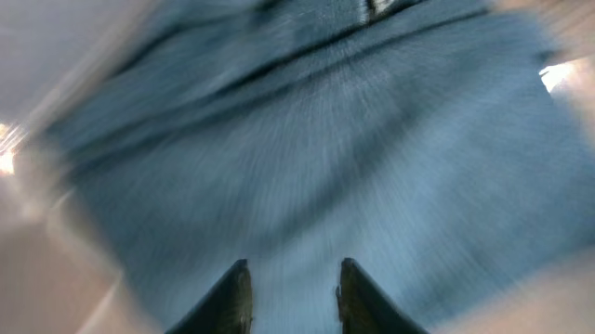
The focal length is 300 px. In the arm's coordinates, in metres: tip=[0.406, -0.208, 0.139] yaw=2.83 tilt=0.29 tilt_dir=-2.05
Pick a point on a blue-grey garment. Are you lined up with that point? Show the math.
Blue-grey garment: at (302, 135)
Going straight down, the gripper lands at: (290, 189)
Offset right in the picture ~ 0.009 m
Offset up in the picture ~ 0.035 m
Picture right, in the arm's axes = (cos(yaw), sin(yaw)) = (cos(2.83), sin(2.83)) = (-0.952, 0.307)
Picture up, in the arm's axes = (-sin(yaw), cos(yaw)) = (-0.307, -0.952)
Move = offset right * picture right + offset up * picture up = 0.009 * (-0.952, 0.307) + 0.035 * (-0.307, -0.952) = (-0.019, -0.031) m
Goal = tip + move = (0.406, -0.208) + (-0.019, -0.031) = (0.387, -0.239) m
Length of the move = sqrt((-0.019)**2 + (-0.031)**2) = 0.036 m
Lined up (within 0.02 m)? 0.036 >= 0.02, so no
